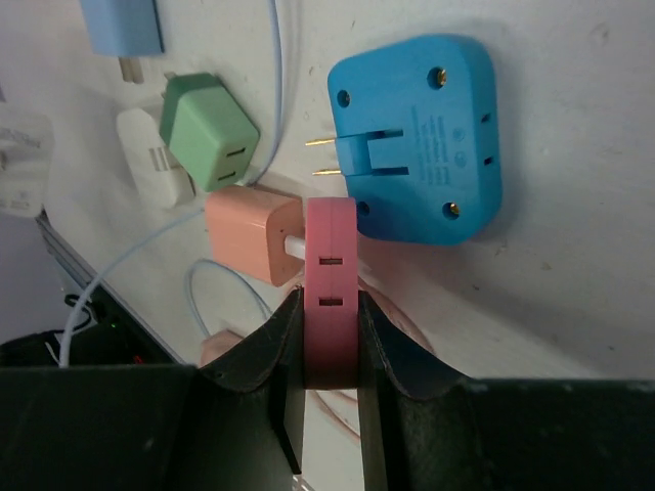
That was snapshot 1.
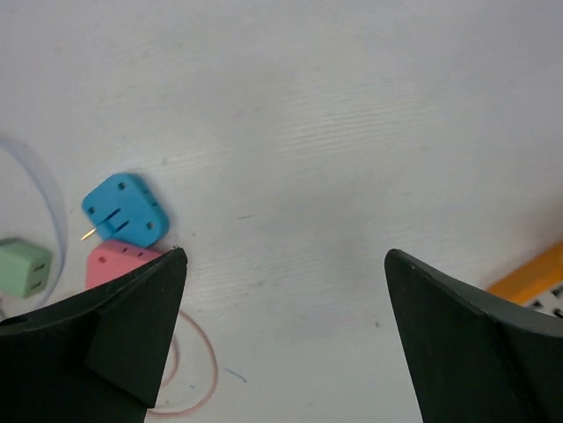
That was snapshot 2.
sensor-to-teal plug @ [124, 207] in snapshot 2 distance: 11.1 in.
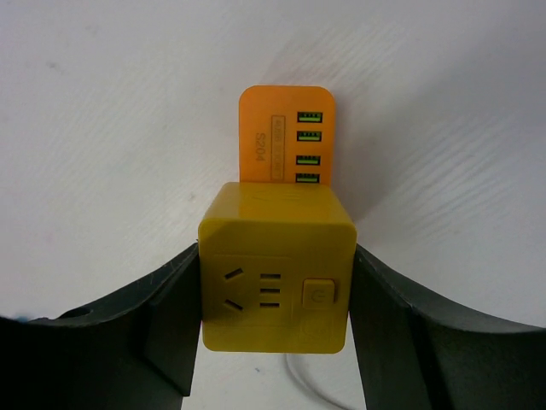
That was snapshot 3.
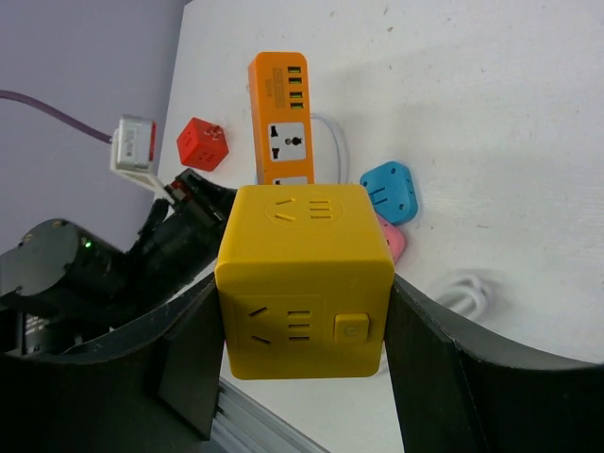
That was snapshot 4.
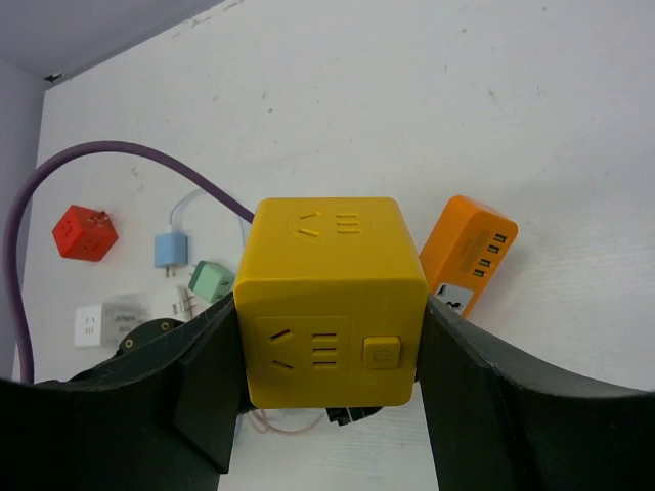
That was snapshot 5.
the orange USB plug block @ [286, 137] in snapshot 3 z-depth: 6.5 in.
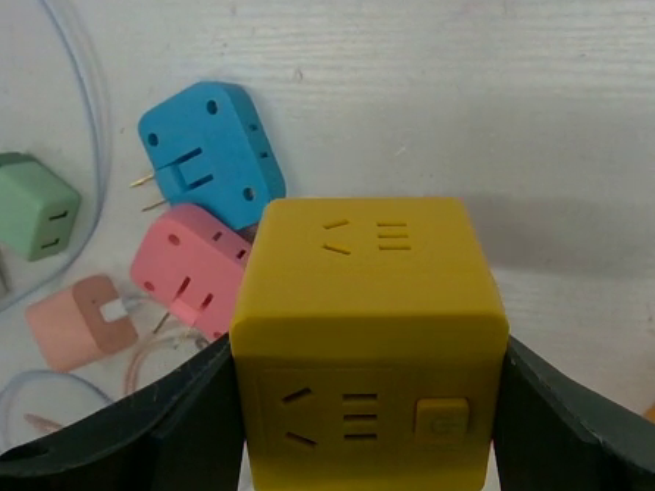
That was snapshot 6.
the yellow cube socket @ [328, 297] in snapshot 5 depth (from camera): 4.6 in.
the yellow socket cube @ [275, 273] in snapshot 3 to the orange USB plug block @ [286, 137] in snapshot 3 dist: 2.9 in.
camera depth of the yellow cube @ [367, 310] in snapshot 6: 4.5 in.
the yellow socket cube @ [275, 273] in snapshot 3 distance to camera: 4.8 in.
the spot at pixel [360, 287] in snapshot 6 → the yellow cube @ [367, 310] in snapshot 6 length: 0.3 in.
